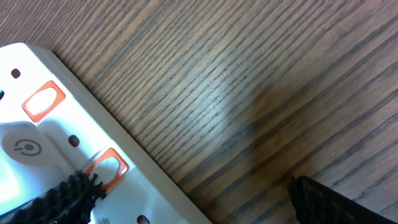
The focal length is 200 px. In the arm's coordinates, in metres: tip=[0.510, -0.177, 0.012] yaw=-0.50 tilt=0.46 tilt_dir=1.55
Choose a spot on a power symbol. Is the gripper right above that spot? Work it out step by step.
Power symbol: pixel (26, 147)
Where the gripper would land: (204, 172)
Error right in the picture ≈ -0.070 m
Error up in the picture ≈ 0.019 m
Picture right, in the arm's axes = (cos(yaw), sin(yaw)) = (cos(-0.50), sin(-0.50)) = (0.878, -0.479)
Picture up, in the arm's axes = (-sin(yaw), cos(yaw)) = (0.479, 0.878)
Move = error right × picture right + error up × picture up = -0.070 × (0.878, -0.479) + 0.019 × (0.479, 0.878) = (-0.052, 0.050) m
New position = tip + move = (0.510, -0.177) + (-0.052, 0.050) = (0.458, -0.127) m
Length of the move = √((-0.052)² + 0.050²) = 0.072 m
Lined up (within 0.02 m)? 0.072 ≥ 0.02, so no
